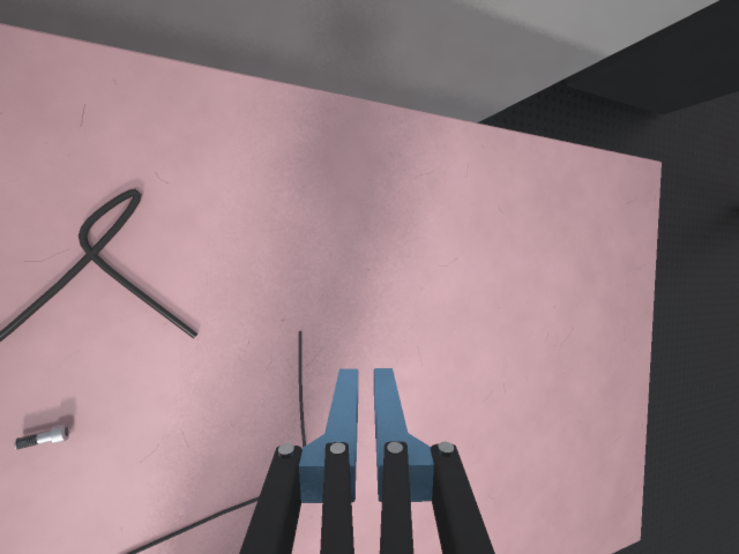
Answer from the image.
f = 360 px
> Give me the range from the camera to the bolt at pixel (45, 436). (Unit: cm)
approx. 24.4 centimeters
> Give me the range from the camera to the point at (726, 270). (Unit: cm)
approx. 204.5 centimeters
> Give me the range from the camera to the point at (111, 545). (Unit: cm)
approx. 27.1 centimeters
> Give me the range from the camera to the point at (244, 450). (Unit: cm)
approx. 30.6 centimeters
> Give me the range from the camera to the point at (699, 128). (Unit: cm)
approx. 186.5 centimeters
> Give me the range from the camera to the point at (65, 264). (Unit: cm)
approx. 25.2 centimeters
